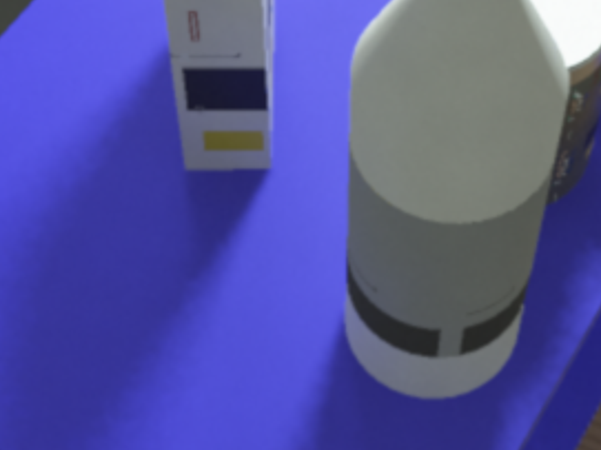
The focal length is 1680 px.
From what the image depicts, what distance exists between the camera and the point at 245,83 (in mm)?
716

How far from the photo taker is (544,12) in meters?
0.683

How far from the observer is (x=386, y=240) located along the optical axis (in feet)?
2.023

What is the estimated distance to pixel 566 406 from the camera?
3.290 ft
